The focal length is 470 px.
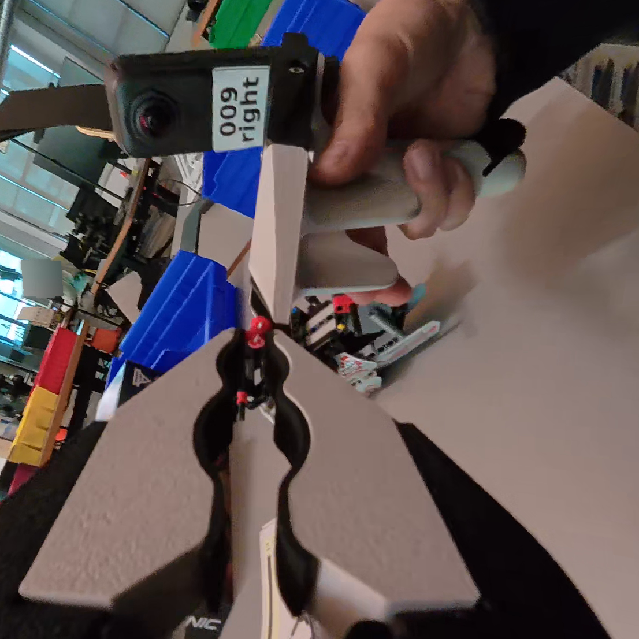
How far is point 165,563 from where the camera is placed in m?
0.061

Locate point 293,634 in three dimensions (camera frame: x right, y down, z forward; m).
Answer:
(-0.020, 0.233, 0.316)

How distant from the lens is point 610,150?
0.315 metres

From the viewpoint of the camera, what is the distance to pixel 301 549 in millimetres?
67

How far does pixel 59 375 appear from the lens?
205.0cm

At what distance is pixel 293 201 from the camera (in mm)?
162

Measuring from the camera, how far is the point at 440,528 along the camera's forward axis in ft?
0.244

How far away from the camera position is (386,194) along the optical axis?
18.4 centimetres

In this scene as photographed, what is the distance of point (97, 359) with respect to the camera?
231.6 cm

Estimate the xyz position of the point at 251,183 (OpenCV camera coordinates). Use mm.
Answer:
(-108, -194, 706)

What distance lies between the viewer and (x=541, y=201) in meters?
0.338
